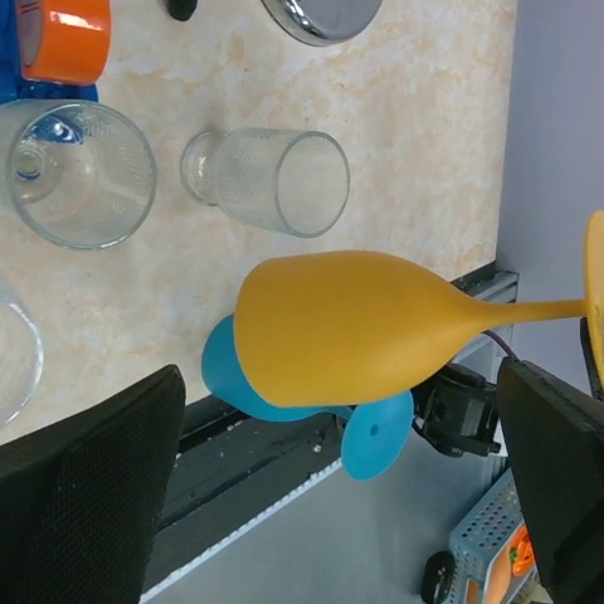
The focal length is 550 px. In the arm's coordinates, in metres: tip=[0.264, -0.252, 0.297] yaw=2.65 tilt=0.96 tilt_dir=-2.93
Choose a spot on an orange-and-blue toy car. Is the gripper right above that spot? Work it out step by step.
Orange-and-blue toy car: at (43, 37)
Where the gripper would land: (10, 236)
Gap right in the picture ≈ 0.009 m
Gap up in the picture ≈ 0.104 m
Picture right, in the arm's axes = (cos(yaw), sin(yaw)) = (cos(2.65), sin(2.65)) = (-0.882, 0.472)
Picture up, in the arm's axes = (-sin(yaw), cos(yaw)) = (-0.472, -0.882)
Move = gap right × picture right + gap up × picture up = 0.009 × (-0.882, 0.472) + 0.104 × (-0.472, -0.882) = (-0.057, -0.087) m
Target = tip + move = (0.264, -0.252) + (-0.057, -0.087) = (0.207, -0.339) m
Distance to move = √((-0.057)² + (-0.087)²) = 0.104 m
Lined up (within 0.02 m)? 0.104 ≥ 0.02, so no
